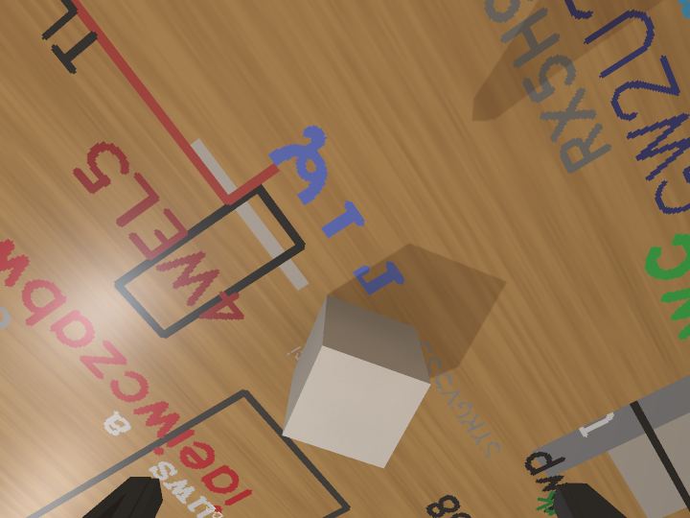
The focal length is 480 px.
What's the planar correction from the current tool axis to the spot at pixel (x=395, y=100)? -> Before approaching the spot at pixel (x=395, y=100), the arm must first move 0.5 in to the right and 2.8 in up.
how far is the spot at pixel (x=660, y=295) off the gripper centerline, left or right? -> To be in line with the spot at pixel (x=660, y=295), the fingertips should slide 4.7 in to the right.
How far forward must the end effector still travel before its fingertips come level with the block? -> Ignoring sideways offset, the block is ahead of the fingertips along the gripper's pointing direction by 2.5 in.
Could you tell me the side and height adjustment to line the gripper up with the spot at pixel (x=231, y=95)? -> The in-plane displacement between the gripper axis and the spot at pixel (x=231, y=95) amounts to 1.7 in to the left and 2.8 in up.
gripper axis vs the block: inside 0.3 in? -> No.
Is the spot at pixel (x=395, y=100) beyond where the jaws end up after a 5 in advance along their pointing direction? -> No.
